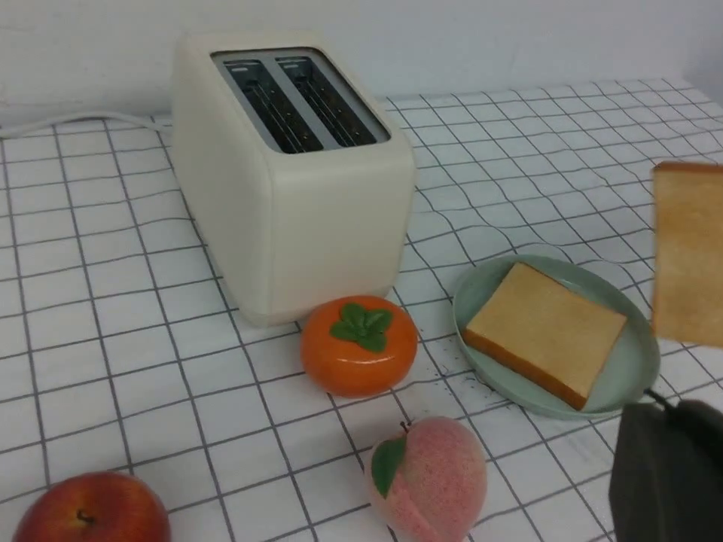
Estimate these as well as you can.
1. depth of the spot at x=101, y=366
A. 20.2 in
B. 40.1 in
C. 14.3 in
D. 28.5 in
A.
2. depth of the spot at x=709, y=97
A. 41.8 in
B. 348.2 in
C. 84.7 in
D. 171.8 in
A.
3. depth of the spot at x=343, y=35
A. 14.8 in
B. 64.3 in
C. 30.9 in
C.
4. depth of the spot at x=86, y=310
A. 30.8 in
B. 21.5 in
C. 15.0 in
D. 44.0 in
B.
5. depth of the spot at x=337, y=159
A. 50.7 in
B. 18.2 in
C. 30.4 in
B.
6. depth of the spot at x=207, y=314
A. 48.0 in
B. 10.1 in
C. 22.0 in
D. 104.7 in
C.
